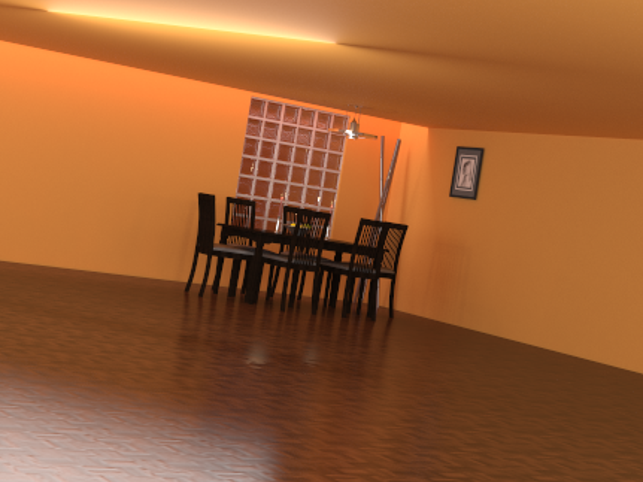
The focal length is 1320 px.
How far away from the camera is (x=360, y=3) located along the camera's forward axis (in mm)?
5599

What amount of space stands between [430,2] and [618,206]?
17.4 ft

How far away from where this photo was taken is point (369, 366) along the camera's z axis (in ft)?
24.4

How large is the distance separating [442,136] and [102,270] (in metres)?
3.34

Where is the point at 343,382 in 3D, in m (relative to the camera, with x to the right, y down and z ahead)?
(0.11, 0.70, 6.55)

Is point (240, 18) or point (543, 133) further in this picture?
point (543, 133)

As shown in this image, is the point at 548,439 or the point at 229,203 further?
the point at 229,203

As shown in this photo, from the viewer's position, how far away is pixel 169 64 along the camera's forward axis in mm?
9869

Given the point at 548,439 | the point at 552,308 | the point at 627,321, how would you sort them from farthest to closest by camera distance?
the point at 552,308 → the point at 627,321 → the point at 548,439

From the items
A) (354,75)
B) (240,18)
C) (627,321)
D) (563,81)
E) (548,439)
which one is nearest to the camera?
(548,439)

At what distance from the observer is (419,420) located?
5735mm

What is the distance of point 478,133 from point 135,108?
3.01 m

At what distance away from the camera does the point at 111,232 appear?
11.1 m

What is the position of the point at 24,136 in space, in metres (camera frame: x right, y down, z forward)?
(-2.41, -0.85, 10.62)

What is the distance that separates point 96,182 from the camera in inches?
433

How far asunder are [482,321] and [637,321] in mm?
1725

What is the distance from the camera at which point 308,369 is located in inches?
270

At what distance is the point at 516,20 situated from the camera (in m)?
5.42

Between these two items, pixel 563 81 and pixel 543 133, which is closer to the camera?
pixel 563 81

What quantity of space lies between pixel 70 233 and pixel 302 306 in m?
2.02

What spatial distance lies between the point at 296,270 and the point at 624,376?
275 centimetres

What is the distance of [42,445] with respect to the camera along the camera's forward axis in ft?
13.0

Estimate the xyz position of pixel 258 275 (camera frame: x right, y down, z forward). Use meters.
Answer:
(-0.50, 0.27, 10.51)
